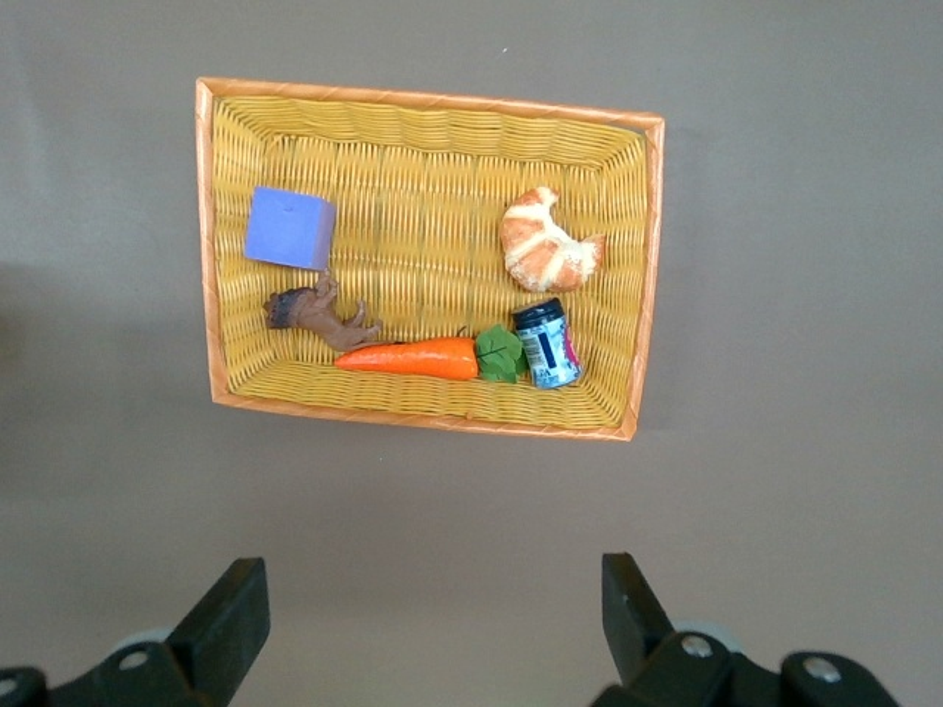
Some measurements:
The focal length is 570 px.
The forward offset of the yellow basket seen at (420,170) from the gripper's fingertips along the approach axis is 39.5 cm.
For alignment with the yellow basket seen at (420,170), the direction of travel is left.
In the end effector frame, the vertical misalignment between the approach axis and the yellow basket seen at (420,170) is 19.0 cm up.
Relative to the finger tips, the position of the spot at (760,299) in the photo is higher.
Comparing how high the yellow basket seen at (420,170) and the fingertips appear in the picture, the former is higher.
